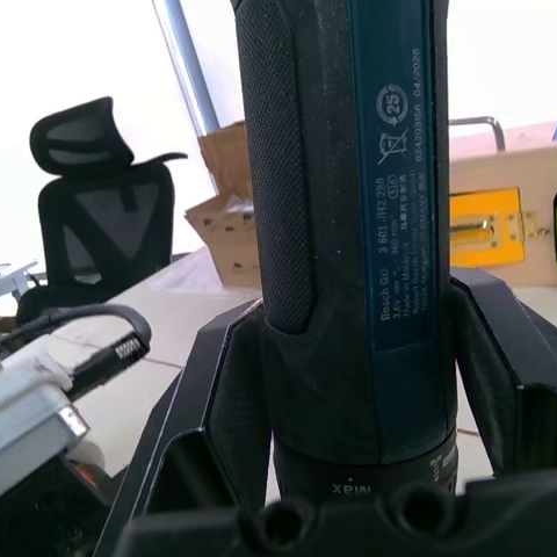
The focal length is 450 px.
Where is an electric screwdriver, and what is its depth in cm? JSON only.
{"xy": [344, 76], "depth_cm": 6.4}
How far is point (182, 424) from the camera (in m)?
0.063
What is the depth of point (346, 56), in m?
0.064
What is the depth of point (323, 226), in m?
0.071
